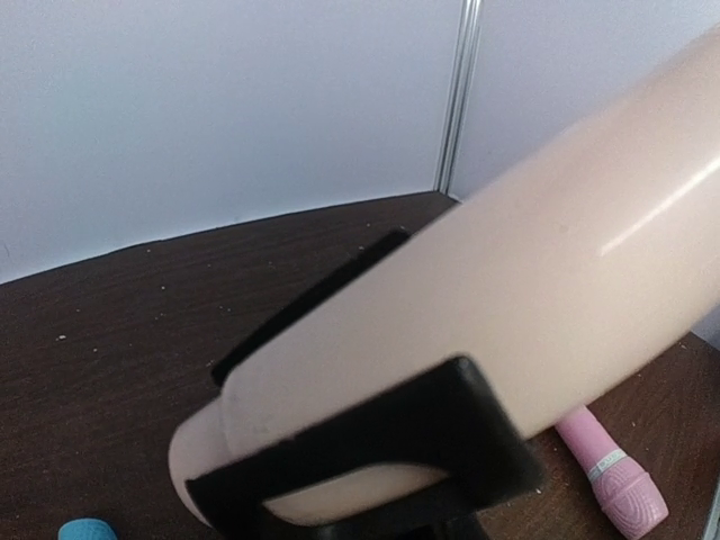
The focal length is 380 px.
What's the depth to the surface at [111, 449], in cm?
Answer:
22.6cm.
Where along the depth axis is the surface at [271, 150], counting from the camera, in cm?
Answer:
That's 58.8cm.
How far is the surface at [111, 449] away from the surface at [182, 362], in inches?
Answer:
It's about 4.3in.
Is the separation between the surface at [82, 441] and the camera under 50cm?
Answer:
Yes.
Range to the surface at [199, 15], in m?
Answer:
I'd estimate 0.411m.
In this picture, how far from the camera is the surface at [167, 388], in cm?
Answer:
I'd say 28.9cm.
